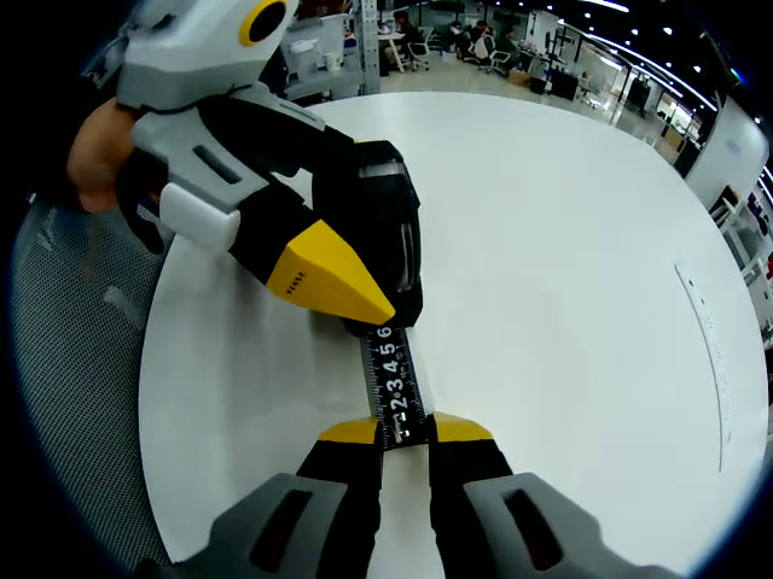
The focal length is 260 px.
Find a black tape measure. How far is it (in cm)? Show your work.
Location: (390, 374)
Edges: (370, 392), (416, 382)
Span in the image = √((416 - 370)² + (392 - 382)²) = 47 px
Physical span ≈ 2.2 cm
Distance from the camera = focal length × physical span / span in the image = 260 × 2.2 / 47 = 12.2 cm
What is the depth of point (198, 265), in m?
0.18
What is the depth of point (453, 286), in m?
0.16
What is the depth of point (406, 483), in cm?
10.8
